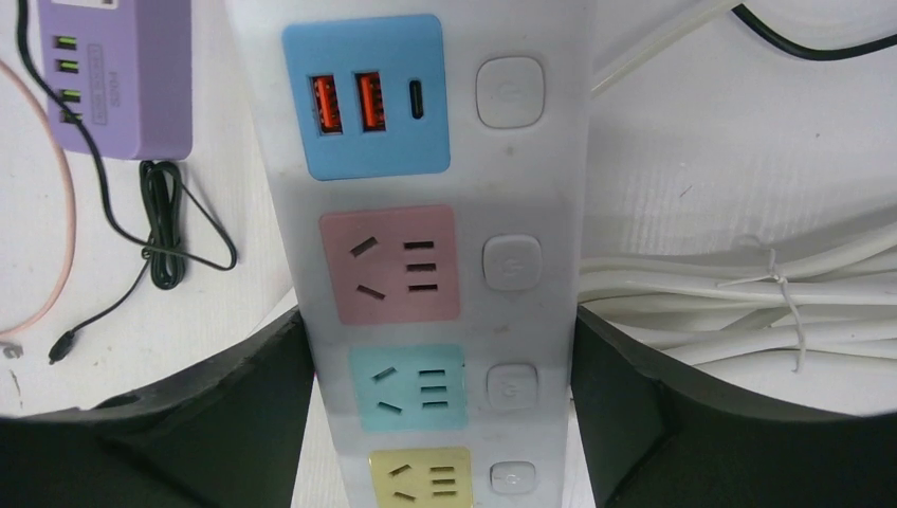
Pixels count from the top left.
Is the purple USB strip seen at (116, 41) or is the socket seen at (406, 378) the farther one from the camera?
The purple USB strip.
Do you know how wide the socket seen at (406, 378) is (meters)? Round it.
0.03m.
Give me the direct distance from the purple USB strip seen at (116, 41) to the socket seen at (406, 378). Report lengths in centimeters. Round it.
19cm.
